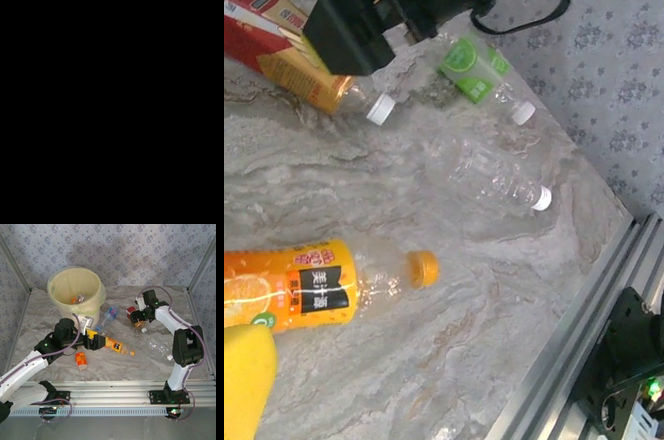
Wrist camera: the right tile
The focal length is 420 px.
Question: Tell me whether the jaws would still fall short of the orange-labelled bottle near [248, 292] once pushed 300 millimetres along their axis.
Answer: No.

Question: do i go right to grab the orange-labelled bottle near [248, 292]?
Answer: No.

